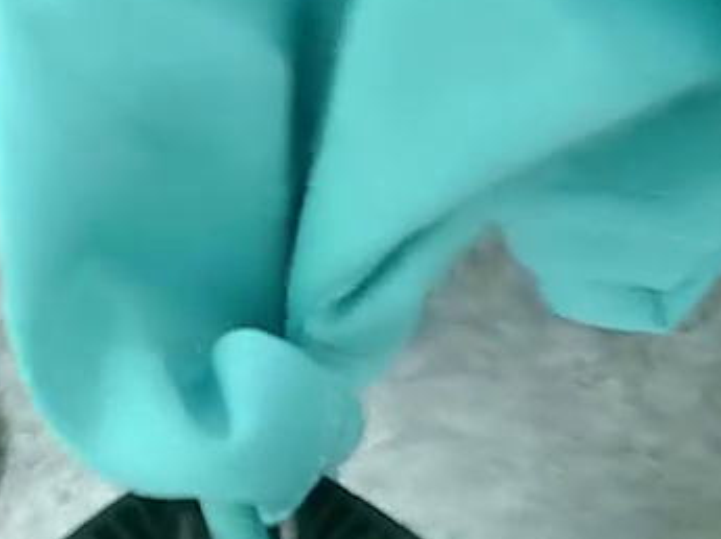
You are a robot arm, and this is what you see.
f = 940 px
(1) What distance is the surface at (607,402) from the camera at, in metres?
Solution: 0.184
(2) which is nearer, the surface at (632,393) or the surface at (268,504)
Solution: surface at (268,504)
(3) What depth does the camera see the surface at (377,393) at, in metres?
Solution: 0.180
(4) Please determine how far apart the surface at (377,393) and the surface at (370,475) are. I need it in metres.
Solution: 0.018
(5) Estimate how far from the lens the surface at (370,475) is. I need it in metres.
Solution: 0.186
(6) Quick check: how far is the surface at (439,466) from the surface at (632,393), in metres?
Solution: 0.039
